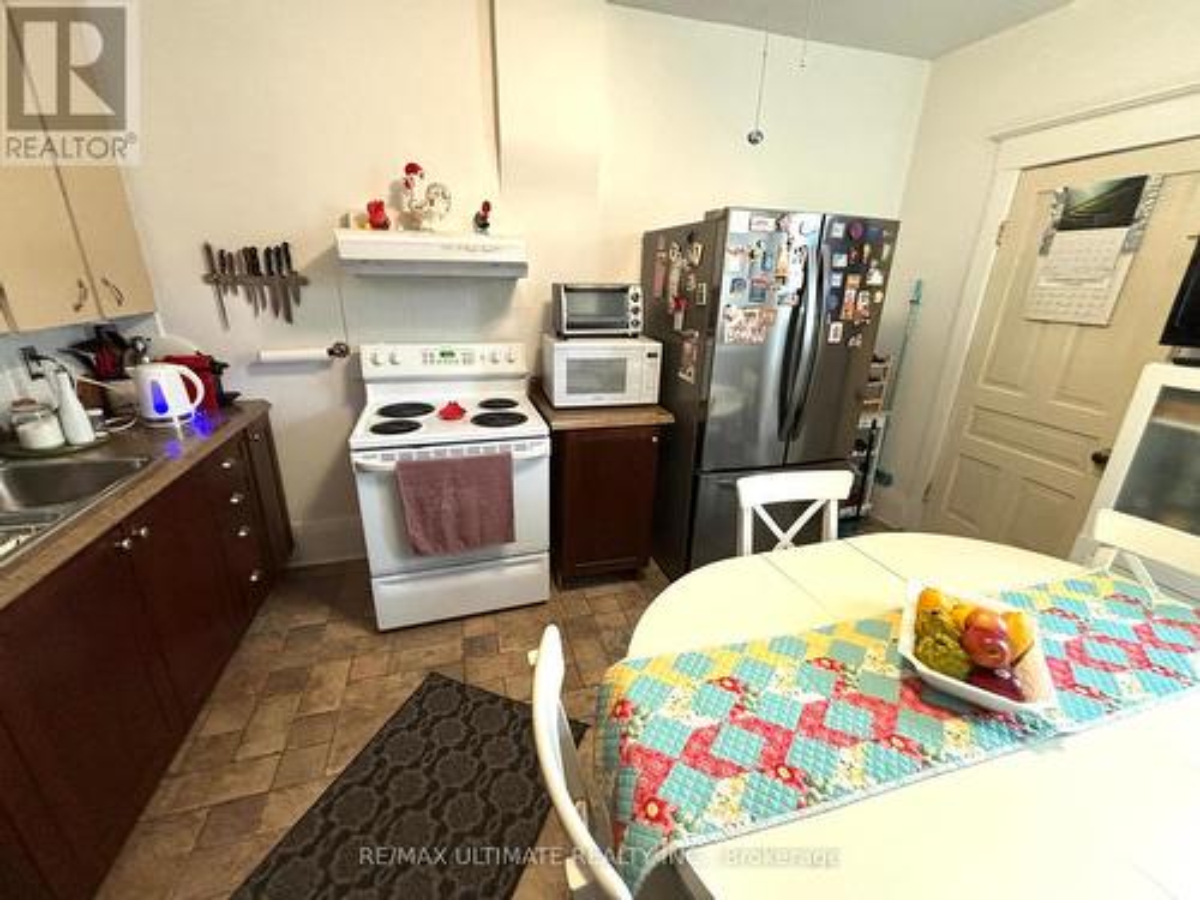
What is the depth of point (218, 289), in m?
2.15
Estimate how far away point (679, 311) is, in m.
2.30
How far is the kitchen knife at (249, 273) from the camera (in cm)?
216.2
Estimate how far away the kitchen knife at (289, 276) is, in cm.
219.4
